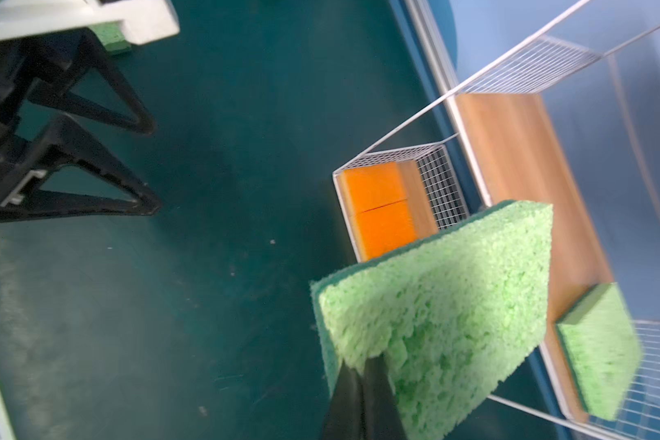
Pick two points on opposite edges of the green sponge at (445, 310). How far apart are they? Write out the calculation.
Physical span: about 7.2 cm
Edges: (416, 241), (483, 401)
Span in the image = sqrt((483 - 416)^2 + (401 - 241)^2) = 173 px
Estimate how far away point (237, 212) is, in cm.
36.8
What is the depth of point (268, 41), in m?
0.452
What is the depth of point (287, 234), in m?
0.397
